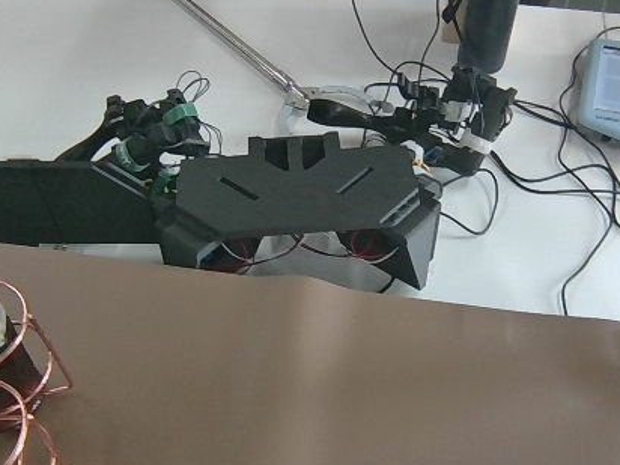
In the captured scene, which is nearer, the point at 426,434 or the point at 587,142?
the point at 426,434

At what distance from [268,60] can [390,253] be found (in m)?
0.431

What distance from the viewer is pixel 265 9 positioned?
115.9 centimetres

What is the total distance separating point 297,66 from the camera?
1057 mm

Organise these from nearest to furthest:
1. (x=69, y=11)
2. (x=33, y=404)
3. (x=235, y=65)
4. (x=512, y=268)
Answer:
(x=33, y=404) < (x=512, y=268) < (x=235, y=65) < (x=69, y=11)

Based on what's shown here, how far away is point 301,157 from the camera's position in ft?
2.445

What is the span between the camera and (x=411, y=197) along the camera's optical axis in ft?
2.286

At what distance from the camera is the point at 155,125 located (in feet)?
2.684

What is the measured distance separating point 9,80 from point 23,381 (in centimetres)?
65.0

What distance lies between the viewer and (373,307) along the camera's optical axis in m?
0.638

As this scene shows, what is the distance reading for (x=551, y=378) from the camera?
586mm

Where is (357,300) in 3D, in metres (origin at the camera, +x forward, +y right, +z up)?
(0.643, 0.044, -0.063)

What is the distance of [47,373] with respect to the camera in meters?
0.575

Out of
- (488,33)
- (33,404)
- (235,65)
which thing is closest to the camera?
(33,404)

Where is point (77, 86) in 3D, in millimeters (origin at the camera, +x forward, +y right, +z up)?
(1034, -337, 212)

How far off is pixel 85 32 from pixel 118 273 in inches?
23.73

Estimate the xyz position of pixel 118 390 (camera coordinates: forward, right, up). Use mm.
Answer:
(591, -162, -133)

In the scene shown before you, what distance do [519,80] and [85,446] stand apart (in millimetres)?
776

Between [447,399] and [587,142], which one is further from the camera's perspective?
[587,142]

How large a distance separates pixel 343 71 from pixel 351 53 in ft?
0.149

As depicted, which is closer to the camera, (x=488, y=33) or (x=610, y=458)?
(x=610, y=458)

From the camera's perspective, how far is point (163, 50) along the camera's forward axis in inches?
42.93

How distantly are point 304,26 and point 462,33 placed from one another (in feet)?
0.846
